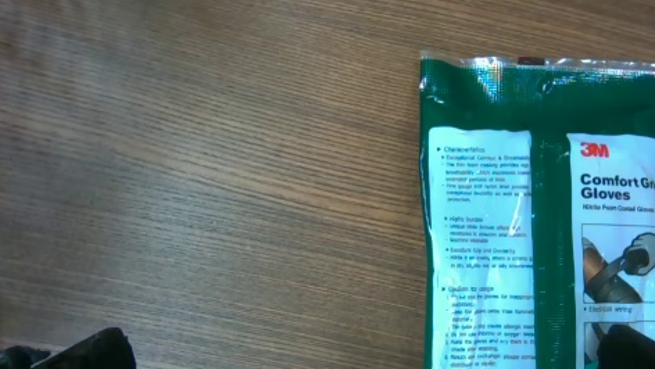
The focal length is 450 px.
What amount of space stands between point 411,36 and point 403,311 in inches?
5.82

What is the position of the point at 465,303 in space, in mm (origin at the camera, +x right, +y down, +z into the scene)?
(67, 57, 211)

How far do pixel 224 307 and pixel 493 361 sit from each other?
0.439 feet

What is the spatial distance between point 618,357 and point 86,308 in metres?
0.232

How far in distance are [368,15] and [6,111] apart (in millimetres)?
196

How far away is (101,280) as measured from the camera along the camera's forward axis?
0.233 m

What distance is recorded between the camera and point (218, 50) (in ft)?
0.816

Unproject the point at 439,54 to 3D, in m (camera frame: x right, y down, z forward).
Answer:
(0.062, -0.071, 0.245)

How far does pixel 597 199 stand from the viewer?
215 millimetres

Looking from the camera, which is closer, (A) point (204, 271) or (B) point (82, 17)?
(A) point (204, 271)

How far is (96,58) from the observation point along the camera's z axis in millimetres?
250

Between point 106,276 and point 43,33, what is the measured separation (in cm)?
13.3

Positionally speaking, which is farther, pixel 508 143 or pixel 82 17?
pixel 82 17

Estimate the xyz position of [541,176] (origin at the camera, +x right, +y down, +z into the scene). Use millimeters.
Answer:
(109, -4, 219)

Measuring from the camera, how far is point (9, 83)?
0.818 feet

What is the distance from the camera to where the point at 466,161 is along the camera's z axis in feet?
0.736

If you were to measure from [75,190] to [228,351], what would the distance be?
113 mm

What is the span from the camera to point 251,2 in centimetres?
25.2

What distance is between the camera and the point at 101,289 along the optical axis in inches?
9.16

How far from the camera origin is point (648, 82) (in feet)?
0.776
